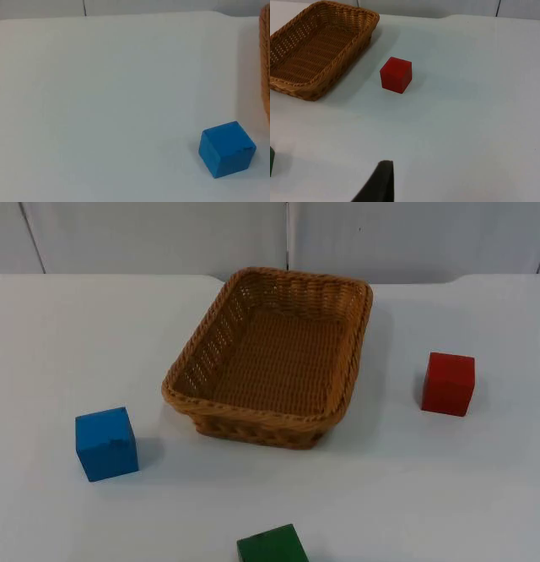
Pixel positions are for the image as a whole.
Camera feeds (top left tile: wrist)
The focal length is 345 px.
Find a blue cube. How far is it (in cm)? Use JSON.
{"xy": [226, 148], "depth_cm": 43.5}
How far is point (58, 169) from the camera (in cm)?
48.7
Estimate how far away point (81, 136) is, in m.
0.523
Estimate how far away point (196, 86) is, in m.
0.584
